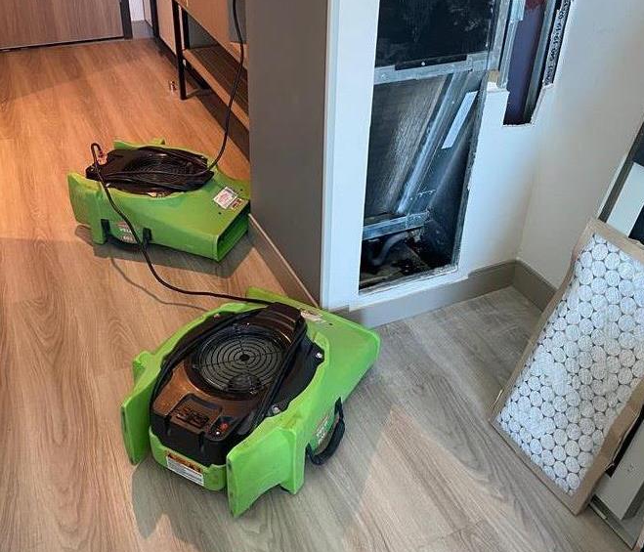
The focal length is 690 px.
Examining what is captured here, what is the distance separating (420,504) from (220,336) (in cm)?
53

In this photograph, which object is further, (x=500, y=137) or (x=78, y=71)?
(x=78, y=71)

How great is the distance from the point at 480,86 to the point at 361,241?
0.45 meters

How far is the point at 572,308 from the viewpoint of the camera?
52.9 inches

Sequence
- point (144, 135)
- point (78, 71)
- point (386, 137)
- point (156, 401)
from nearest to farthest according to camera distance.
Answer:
point (156, 401), point (386, 137), point (144, 135), point (78, 71)

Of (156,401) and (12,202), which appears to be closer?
(156,401)

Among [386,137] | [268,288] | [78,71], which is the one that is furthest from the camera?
[78,71]

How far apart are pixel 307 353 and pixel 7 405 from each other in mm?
706

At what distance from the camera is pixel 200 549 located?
130 cm

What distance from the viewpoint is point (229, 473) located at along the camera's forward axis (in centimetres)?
124

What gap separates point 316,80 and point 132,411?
30.1 inches

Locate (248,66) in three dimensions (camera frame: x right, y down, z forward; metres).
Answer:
(-0.19, -0.55, 1.82)

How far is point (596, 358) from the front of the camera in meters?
1.30

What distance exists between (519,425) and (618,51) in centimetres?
81

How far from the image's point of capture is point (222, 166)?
2.49m

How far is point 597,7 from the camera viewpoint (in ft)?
4.77

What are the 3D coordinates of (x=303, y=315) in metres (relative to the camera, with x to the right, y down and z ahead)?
(-0.04, 0.09, 1.61)

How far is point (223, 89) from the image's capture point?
248 cm

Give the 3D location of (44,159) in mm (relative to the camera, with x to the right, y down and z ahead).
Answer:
(-995, -417, 2491)

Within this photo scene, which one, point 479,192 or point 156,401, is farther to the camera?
point 479,192

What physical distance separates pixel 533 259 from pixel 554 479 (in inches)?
25.8

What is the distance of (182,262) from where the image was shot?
6.69 feet

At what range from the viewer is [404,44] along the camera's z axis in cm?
146
